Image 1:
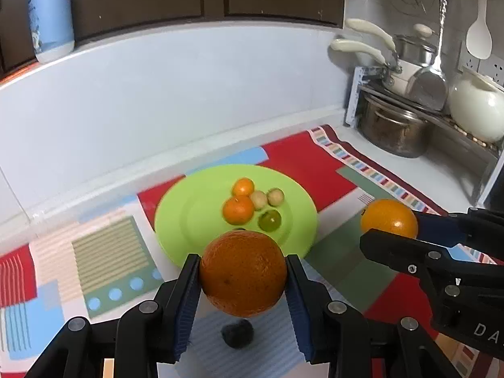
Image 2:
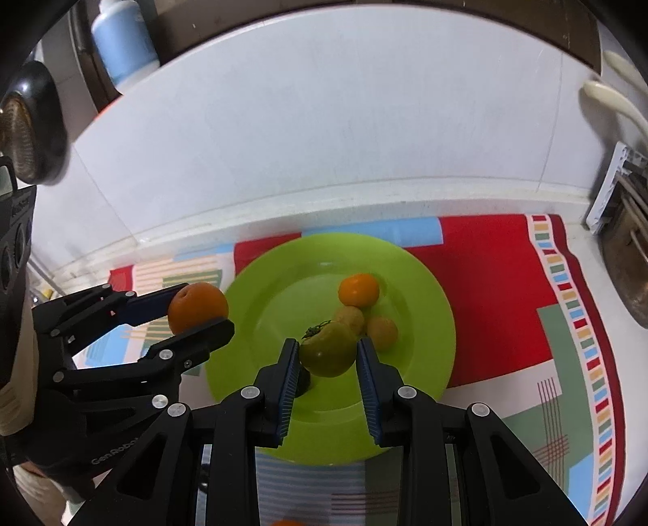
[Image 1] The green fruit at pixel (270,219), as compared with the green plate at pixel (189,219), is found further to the right in the image.
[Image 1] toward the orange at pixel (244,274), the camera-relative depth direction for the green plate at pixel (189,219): closer
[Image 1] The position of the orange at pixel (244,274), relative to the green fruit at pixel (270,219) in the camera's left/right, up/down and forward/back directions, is 1.4 inches to the left, 0.1 inches down and 8.5 inches back.
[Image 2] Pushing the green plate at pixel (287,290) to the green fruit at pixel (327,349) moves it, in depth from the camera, closer
